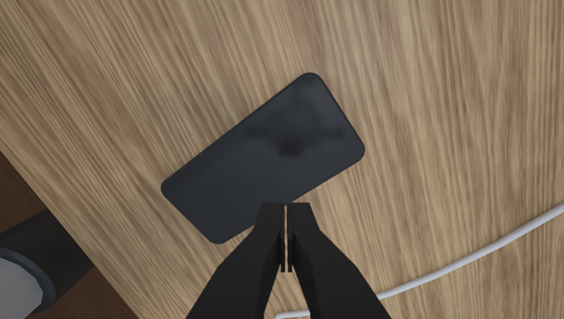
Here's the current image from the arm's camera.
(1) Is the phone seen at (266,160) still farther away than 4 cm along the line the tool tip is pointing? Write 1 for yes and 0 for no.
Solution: 1
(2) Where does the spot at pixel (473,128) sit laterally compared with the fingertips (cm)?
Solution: Right by 13.6 cm.
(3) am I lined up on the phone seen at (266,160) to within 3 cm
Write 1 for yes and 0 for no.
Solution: 1
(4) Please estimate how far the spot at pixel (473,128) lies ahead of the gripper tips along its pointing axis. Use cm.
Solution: Around 6.1 cm.
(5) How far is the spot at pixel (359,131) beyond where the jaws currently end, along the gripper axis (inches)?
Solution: Around 2.5 in.
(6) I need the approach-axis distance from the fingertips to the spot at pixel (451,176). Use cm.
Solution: Around 6.2 cm.
